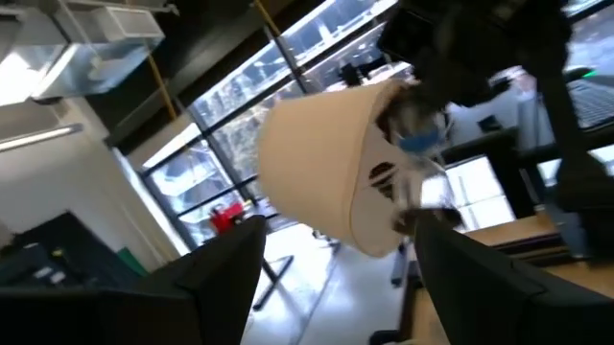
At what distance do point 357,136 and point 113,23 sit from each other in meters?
3.593

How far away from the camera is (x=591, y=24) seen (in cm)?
258.5

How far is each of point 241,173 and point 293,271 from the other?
5.885 feet

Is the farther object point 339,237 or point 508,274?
point 339,237

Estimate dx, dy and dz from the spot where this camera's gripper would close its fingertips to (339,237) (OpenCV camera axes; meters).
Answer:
(0.029, 0.063, 0.306)

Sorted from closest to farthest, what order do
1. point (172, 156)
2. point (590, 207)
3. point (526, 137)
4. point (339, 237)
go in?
point (339, 237), point (590, 207), point (526, 137), point (172, 156)

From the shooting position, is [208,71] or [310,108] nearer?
[310,108]

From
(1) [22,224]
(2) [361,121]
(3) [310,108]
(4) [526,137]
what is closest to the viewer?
(2) [361,121]

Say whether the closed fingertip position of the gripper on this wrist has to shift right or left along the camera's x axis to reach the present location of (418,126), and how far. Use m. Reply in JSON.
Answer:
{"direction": "right", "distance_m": 0.067}

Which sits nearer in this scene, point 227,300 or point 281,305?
point 227,300

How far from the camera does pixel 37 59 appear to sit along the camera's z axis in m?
2.683

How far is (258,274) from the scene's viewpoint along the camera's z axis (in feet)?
0.322

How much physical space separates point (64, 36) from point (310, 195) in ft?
11.056

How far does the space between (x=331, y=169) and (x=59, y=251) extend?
308.1 centimetres

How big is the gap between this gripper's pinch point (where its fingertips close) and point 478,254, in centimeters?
4.6

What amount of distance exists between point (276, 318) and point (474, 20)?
8.611ft

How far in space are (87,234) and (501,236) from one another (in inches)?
194.36

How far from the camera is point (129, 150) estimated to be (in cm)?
464.0

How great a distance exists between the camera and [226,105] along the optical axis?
392.0 centimetres

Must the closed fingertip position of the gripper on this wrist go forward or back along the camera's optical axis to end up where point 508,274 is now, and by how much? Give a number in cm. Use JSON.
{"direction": "back", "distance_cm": 4.4}

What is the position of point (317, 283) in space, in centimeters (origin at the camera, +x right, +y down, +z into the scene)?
(6.2, 92.7, 267.1)

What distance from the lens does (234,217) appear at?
2.670 meters

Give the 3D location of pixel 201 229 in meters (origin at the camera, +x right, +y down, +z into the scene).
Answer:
(-1.729, 0.864, 4.968)

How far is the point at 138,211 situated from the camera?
464.3cm

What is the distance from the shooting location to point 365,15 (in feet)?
10.085

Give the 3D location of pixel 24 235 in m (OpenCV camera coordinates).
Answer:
(-3.359, 0.702, 3.616)

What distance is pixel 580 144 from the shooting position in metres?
0.500
